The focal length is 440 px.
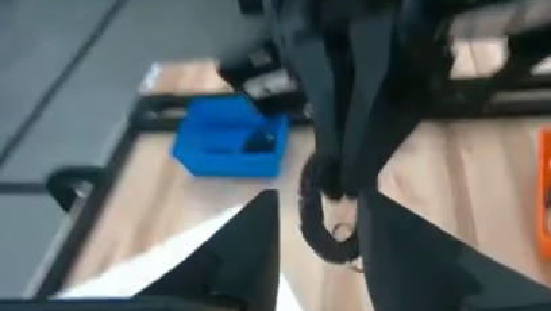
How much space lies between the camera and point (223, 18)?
279.9cm

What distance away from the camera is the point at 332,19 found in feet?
0.695

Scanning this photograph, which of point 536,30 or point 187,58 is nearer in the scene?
point 536,30

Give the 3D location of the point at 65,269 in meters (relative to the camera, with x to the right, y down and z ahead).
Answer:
(-0.265, 0.143, 0.562)

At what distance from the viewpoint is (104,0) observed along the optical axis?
3.372 metres

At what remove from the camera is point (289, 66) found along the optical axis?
226mm

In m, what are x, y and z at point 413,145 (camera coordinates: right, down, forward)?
(0.191, -0.014, 0.599)

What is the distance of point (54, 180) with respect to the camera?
653 millimetres

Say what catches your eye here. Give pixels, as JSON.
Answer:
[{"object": "ring", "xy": [319, 219]}]

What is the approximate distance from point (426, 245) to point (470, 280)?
0.041ft

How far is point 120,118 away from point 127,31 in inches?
36.97

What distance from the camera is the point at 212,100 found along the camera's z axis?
0.665 m

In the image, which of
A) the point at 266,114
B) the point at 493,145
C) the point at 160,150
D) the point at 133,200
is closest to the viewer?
the point at 266,114

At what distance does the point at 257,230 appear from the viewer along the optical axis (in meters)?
0.081

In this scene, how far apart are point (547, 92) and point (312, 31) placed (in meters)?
0.534

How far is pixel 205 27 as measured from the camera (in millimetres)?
2760

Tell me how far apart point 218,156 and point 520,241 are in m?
0.371

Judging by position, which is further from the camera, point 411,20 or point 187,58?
point 187,58
